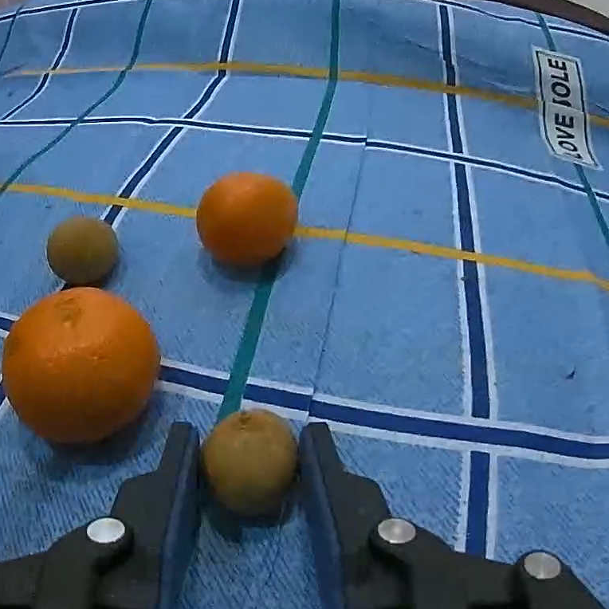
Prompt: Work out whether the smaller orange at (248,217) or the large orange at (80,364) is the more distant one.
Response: smaller orange

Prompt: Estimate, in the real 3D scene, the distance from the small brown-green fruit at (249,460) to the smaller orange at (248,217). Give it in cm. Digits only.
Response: 8.9

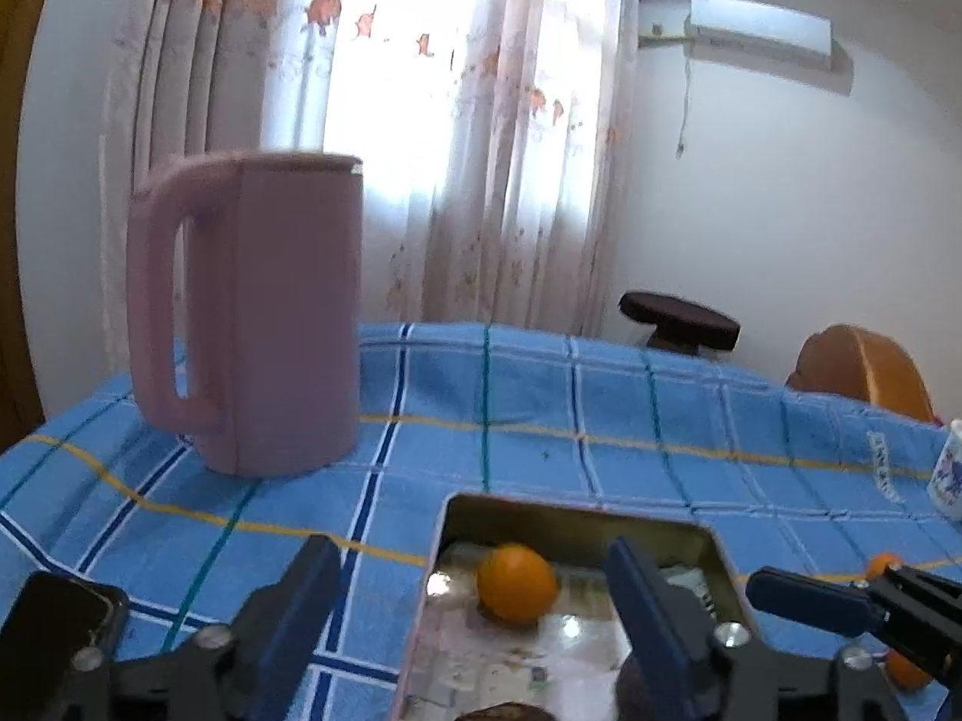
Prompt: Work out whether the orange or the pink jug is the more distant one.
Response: pink jug

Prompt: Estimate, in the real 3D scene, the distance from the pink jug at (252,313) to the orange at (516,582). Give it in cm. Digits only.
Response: 21.2

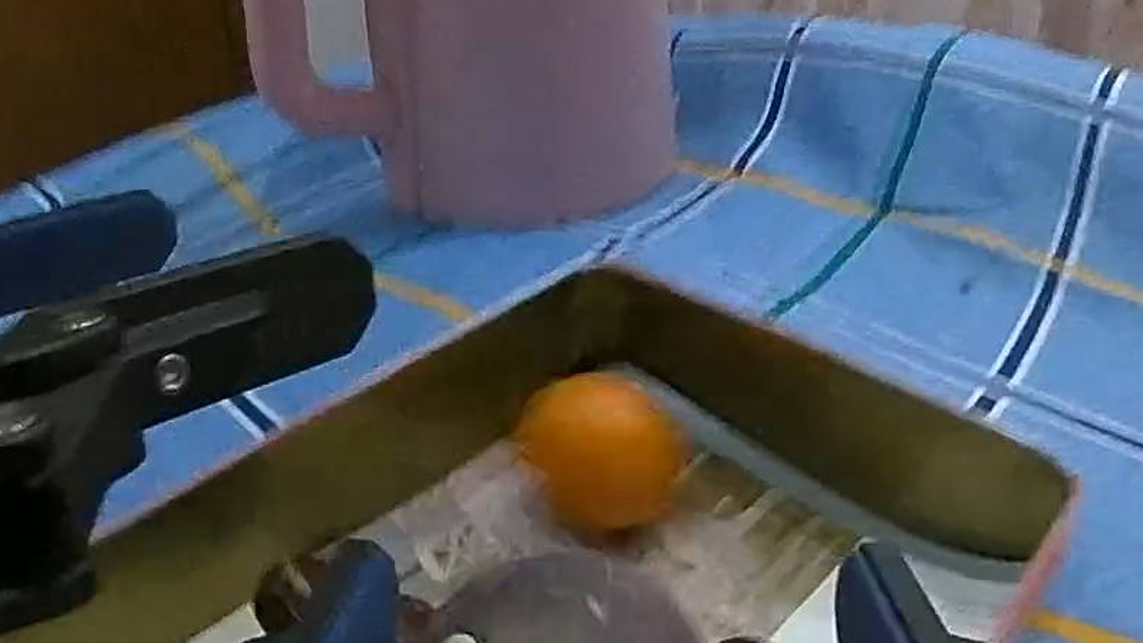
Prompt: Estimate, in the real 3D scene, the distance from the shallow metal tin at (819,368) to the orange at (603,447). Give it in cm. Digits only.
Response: 5.5

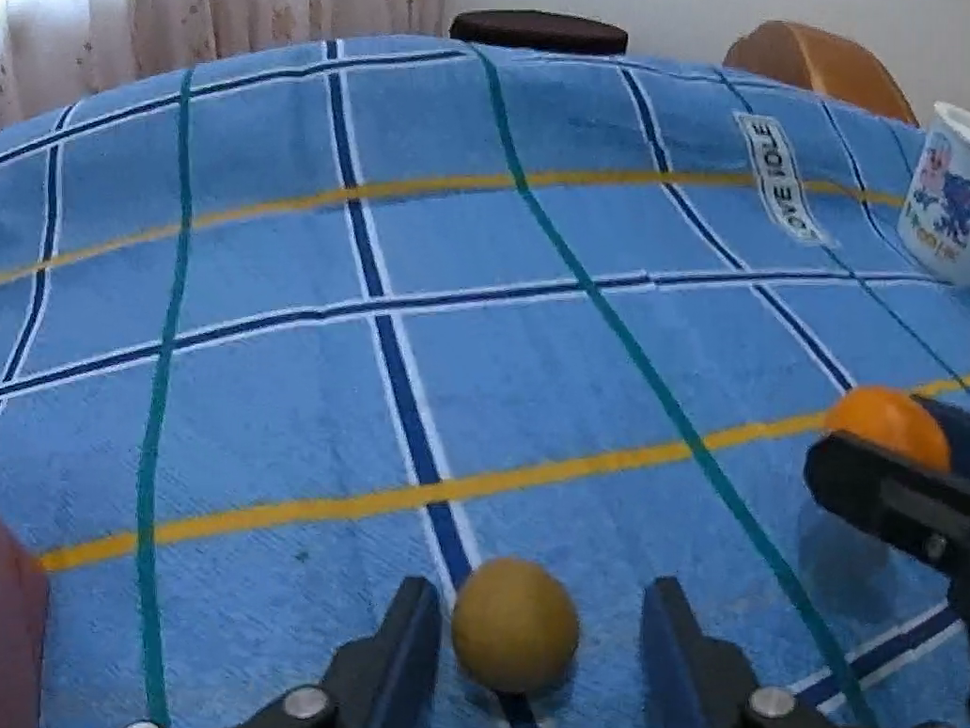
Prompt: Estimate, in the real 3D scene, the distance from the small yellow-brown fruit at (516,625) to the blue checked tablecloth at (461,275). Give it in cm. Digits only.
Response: 14.0

